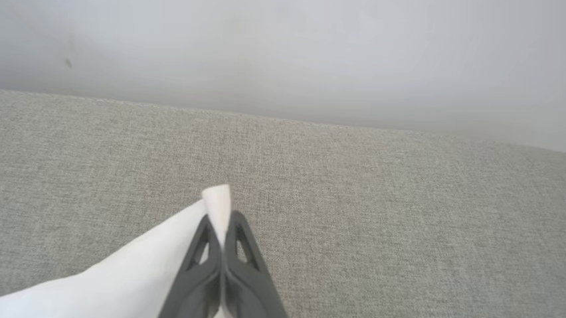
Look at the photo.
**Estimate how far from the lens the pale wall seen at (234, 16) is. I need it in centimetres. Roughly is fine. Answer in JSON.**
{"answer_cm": 29}

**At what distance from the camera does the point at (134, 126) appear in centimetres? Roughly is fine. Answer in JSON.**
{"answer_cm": 19}

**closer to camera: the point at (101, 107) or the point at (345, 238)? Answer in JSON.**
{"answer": "point at (345, 238)"}

